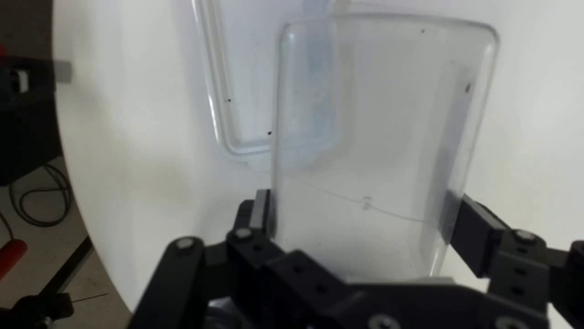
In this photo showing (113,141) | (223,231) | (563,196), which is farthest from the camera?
(563,196)

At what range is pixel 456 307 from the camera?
0.087 m

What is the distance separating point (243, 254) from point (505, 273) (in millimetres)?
76

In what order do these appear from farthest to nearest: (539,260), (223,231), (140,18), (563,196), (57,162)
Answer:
1. (57,162)
2. (563,196)
3. (223,231)
4. (140,18)
5. (539,260)

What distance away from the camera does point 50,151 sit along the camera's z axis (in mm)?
432

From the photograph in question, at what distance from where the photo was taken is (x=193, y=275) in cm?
9.7

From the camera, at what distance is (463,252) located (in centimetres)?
13.7

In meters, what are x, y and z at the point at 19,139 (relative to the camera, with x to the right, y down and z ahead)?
(-0.313, -0.031, 0.383)

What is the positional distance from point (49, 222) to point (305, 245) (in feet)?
3.998

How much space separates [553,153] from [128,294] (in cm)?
44.0

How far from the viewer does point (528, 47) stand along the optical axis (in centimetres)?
29.3

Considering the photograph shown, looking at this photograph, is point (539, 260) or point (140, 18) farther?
point (140, 18)

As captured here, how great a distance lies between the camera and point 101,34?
253 millimetres

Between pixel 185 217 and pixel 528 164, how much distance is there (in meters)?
0.336

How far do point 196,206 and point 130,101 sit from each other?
10.6 centimetres

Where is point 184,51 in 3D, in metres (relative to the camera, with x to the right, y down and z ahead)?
(-0.086, -0.090, 0.264)

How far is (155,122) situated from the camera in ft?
0.916

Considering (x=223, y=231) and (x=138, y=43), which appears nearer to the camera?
(x=138, y=43)

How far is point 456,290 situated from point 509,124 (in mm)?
282

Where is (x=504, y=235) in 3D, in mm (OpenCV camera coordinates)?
(74, 24, 118)

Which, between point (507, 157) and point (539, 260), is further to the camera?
point (507, 157)

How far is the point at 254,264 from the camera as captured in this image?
4.08 inches

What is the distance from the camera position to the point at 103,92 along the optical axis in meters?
0.266
